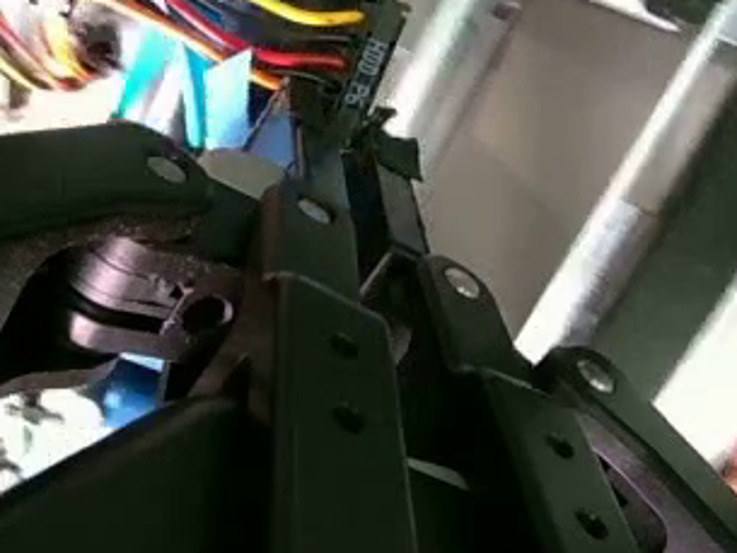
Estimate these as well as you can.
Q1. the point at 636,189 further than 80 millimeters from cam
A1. yes

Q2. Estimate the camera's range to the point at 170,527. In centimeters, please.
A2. 7.4

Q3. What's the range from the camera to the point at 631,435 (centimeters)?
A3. 11.8

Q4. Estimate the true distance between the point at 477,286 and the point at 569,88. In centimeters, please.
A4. 13.5

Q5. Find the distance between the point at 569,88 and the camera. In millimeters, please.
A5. 254

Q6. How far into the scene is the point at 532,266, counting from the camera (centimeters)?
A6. 24.0

